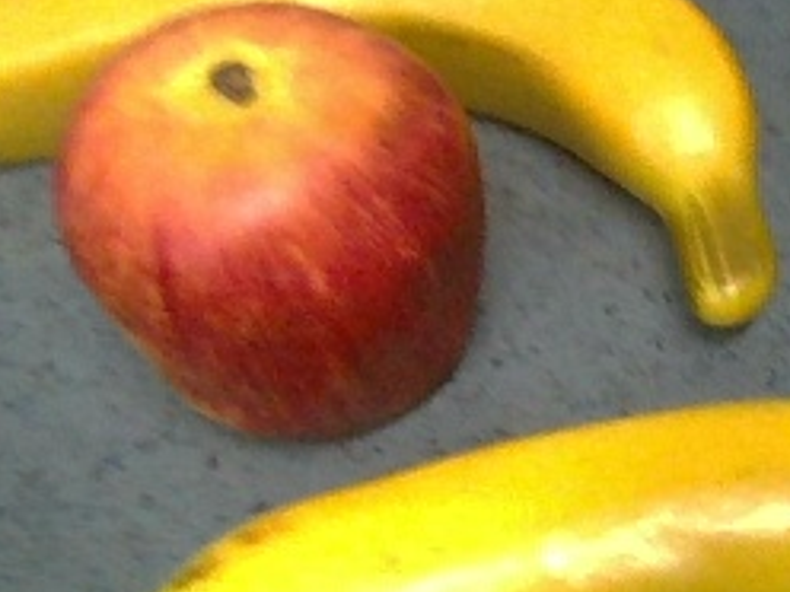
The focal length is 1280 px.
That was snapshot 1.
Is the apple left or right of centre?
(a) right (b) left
b
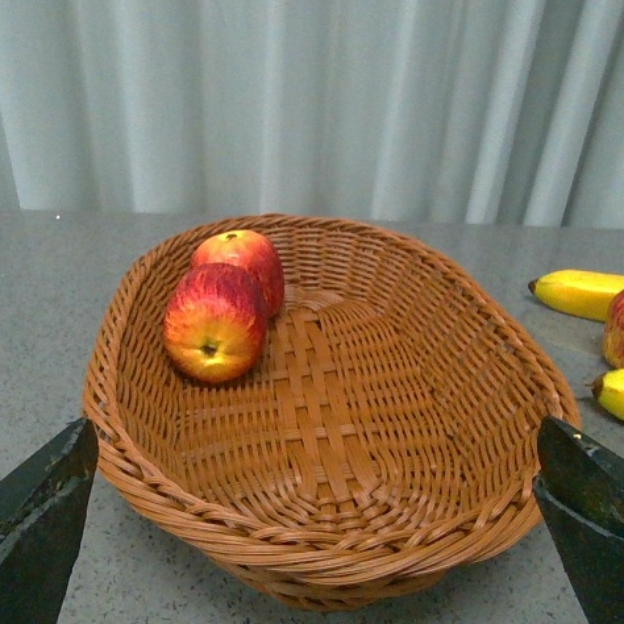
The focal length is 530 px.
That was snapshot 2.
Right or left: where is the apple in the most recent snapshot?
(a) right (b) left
b
